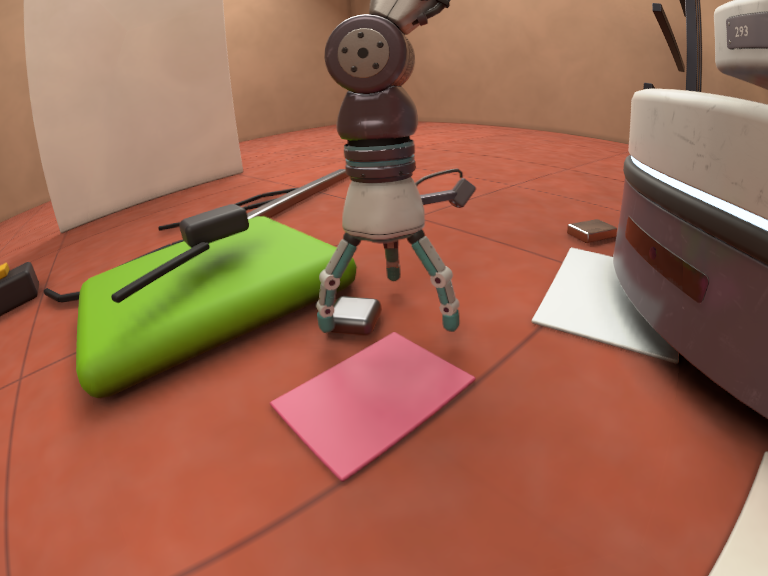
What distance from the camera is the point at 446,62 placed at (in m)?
2.510

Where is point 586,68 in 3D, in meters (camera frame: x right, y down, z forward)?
(1.200, -1.301, 1.773)

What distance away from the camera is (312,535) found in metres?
0.191

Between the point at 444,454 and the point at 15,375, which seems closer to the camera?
the point at 444,454

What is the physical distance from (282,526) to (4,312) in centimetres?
71.1

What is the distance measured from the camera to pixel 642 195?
0.962 feet

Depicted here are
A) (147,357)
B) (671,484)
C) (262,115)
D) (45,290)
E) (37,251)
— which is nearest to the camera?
(671,484)

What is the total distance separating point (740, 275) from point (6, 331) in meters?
0.914

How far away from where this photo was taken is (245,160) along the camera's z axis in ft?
5.479

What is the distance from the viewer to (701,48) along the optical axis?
108.9 centimetres

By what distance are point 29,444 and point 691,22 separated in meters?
2.133

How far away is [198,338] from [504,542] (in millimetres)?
308

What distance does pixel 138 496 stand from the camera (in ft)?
0.673

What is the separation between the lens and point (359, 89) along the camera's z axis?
25.5 cm

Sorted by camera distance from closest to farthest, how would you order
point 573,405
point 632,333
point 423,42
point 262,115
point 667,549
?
point 667,549 < point 573,405 < point 632,333 < point 423,42 < point 262,115

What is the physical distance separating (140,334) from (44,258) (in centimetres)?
80.7

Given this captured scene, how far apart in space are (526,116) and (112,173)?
2345 mm

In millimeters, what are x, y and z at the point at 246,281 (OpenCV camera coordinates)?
(-145, -7, 385)

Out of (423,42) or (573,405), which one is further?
(423,42)

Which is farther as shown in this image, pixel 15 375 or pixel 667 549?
pixel 15 375

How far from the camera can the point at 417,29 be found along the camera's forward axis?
2557mm

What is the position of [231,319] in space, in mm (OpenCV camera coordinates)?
(-150, 31, 353)

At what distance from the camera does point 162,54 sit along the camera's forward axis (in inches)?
37.74
